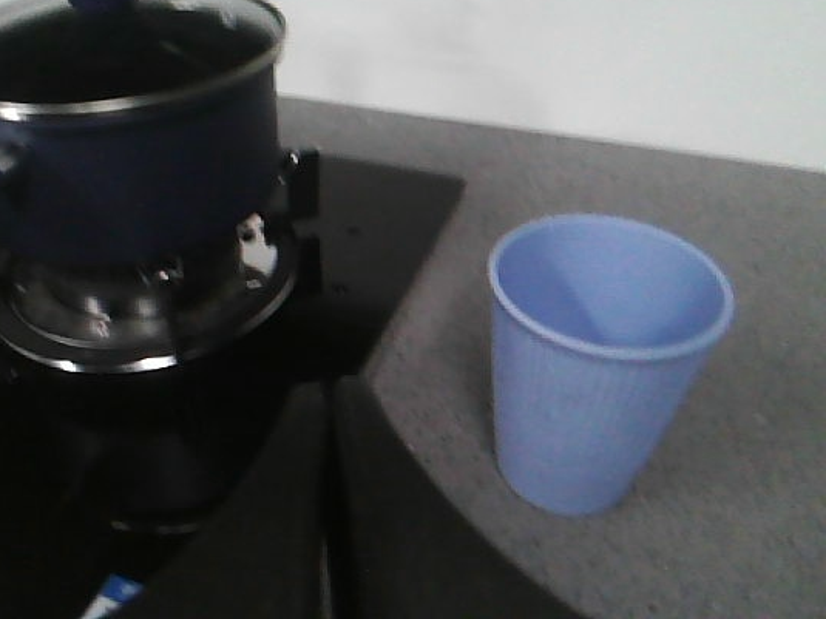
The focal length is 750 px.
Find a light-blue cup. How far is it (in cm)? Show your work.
Location: (612, 309)
Edge pixels: (607, 216), (619, 498)
Apparent size = sqrt((619 - 607)^2 + (498 - 216)^2) = 282 px
Physical size ≈ 11.4 cm
Depth = focal length * physical size / apparent size = 750 * 11.4 / 282 = 30.3 cm
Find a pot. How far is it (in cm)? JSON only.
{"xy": [110, 116], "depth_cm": 30.1}
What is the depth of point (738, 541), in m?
0.301
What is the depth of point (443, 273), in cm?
45.1
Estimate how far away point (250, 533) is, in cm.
7.4
